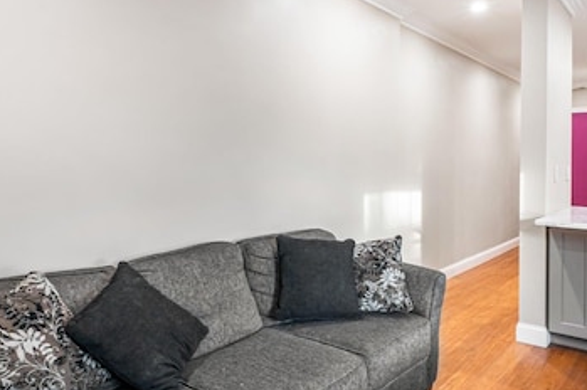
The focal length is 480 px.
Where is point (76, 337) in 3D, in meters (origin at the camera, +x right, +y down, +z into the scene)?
(-0.73, 0.48, 1.76)

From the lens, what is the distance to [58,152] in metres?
2.10

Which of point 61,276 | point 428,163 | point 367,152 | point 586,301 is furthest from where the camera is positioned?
point 428,163

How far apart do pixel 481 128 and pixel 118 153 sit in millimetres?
4821

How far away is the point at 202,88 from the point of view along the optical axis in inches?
103

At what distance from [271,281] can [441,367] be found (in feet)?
4.43

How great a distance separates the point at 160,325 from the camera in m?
1.93

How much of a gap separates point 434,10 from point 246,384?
11.8 ft

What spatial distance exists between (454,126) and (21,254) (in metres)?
4.41

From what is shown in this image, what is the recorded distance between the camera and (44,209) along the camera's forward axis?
6.82ft

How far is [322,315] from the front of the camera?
2.54m

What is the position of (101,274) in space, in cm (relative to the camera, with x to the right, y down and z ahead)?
(-78, 32, 208)

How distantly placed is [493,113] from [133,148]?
17.1 ft

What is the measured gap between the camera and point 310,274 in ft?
8.55

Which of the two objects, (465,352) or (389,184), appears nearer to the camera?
(465,352)

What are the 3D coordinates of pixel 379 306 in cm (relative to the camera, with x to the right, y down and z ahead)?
(47, 59, 261)

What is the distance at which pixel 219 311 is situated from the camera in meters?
2.31

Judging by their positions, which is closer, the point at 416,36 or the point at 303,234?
the point at 303,234

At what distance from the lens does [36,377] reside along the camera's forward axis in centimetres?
152

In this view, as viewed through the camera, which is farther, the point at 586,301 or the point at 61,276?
the point at 586,301

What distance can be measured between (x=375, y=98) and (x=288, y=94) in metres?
1.06

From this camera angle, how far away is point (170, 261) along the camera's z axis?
89.6 inches

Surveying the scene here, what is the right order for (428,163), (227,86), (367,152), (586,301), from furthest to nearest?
1. (428,163)
2. (367,152)
3. (586,301)
4. (227,86)
